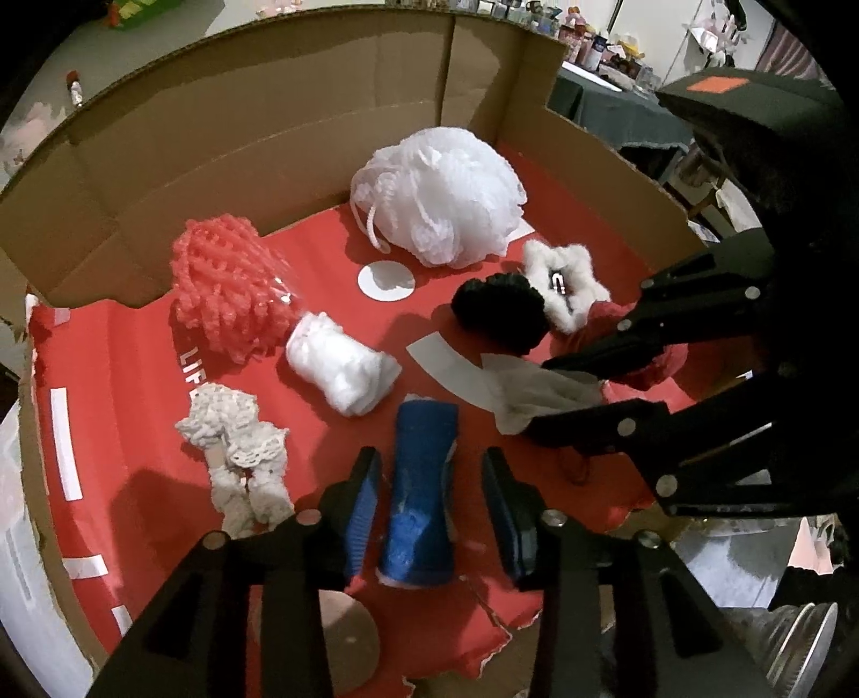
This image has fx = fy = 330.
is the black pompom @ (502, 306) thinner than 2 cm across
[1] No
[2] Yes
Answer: 1
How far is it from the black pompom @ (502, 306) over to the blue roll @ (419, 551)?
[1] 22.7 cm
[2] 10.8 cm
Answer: 2
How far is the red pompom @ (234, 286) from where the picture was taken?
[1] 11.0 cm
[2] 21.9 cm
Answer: 1
